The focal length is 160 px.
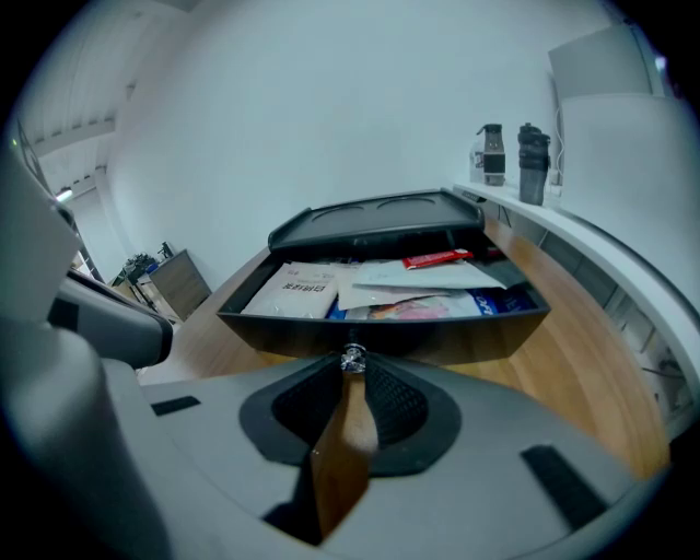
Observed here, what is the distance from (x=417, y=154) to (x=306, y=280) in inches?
31.05

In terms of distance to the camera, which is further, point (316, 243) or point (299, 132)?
point (299, 132)

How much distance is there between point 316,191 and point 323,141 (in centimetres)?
25.2

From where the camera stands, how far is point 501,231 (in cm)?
24.3

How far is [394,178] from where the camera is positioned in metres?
0.698

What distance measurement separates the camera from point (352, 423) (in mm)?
86

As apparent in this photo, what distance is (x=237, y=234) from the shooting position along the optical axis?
41.02 inches

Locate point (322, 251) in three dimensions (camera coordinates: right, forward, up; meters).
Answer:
(-0.034, 0.188, 0.030)

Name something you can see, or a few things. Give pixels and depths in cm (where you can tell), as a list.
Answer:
- thin red sachet (438, 259): 15.1 cm
- brown wooden table (591, 361)
- flat black plastic box (378, 224): 17.1 cm
- white paper packet (294, 290): 15.4 cm
- shallow black drawer (459, 333): 9.8 cm
- small silver knob (352, 359): 10.4 cm

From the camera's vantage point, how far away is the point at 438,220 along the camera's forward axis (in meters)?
0.150

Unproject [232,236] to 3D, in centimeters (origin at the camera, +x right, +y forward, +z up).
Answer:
(-89.1, 106.2, 30.1)

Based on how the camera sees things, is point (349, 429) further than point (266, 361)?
No

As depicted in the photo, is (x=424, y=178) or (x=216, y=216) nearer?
(x=424, y=178)

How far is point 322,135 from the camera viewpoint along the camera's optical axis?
2.061ft

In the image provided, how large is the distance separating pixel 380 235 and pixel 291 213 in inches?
34.78

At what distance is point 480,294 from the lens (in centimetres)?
12.1

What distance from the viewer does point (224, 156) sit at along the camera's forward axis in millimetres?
721

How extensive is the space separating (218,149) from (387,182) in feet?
3.421
